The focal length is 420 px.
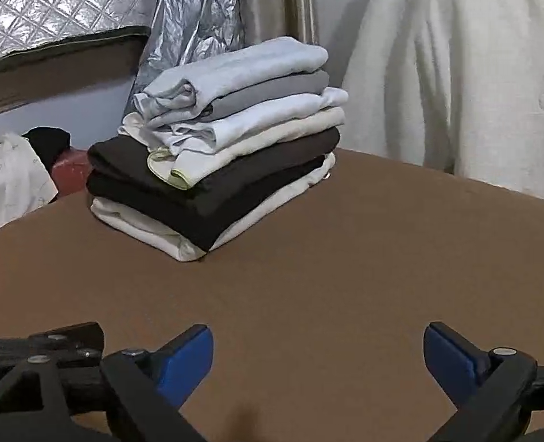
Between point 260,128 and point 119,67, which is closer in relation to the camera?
point 260,128

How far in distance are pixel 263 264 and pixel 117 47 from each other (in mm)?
978

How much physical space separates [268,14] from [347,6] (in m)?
0.30

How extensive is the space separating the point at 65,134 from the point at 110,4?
1.179 feet

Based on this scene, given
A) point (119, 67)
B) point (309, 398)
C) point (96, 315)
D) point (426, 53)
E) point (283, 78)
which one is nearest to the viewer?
point (309, 398)

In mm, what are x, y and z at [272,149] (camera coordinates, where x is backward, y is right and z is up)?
(-659, 1, 110)

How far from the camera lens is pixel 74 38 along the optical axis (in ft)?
3.05

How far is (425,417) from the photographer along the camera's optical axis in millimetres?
342

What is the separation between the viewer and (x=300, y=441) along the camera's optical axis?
337mm

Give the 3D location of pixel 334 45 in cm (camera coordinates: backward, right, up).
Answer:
(-148.4, 22.0, 65.1)

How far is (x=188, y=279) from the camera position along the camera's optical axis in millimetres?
568

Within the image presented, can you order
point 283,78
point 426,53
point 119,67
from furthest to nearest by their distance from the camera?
point 119,67, point 426,53, point 283,78

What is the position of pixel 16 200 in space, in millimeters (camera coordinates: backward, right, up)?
(-794, -544, 47)

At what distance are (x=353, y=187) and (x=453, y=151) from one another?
1.107 feet

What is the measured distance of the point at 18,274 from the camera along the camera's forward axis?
1.982ft

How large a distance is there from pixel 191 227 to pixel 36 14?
0.76 m

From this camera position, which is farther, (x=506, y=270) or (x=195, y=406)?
(x=506, y=270)

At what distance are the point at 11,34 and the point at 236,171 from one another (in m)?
0.74

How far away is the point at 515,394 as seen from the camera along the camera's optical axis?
0.223 feet

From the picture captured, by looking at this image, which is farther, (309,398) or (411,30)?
(411,30)

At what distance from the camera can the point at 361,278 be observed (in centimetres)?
53.6

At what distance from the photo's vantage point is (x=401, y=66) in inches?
40.08

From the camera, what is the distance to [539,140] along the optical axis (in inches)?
32.05
